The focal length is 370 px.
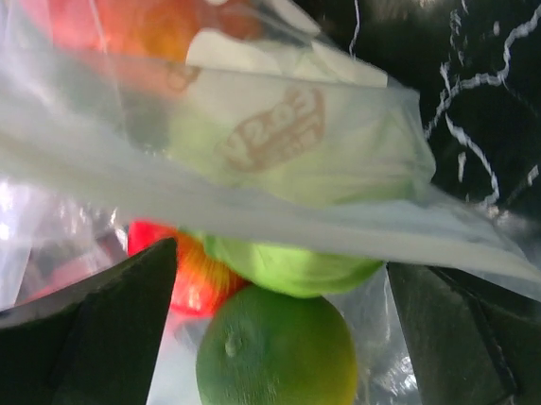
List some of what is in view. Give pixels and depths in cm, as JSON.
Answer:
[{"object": "fake food", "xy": [300, 147], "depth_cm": 14.4}]

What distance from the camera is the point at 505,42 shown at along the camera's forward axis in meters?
0.120

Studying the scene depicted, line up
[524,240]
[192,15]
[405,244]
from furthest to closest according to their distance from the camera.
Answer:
[192,15]
[524,240]
[405,244]

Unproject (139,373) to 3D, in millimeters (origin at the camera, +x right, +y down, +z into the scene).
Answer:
(-40, 52, 114)

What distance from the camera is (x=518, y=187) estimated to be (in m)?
0.137

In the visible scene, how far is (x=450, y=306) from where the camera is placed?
0.305 feet

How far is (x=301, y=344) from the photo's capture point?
14.6 cm

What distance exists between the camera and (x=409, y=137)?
0.489ft

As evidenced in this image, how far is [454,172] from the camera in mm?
150

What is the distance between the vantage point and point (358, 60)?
156 millimetres

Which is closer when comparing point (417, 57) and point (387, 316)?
point (417, 57)

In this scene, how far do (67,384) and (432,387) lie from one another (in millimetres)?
94

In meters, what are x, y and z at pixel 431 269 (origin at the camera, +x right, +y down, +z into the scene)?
(0.047, 0.020, 0.107)

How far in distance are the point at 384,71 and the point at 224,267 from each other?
115 mm

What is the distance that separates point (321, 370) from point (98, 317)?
9.0cm

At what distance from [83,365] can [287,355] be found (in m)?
0.080

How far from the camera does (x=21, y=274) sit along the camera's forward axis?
367mm

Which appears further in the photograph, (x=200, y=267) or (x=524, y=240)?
(x=200, y=267)
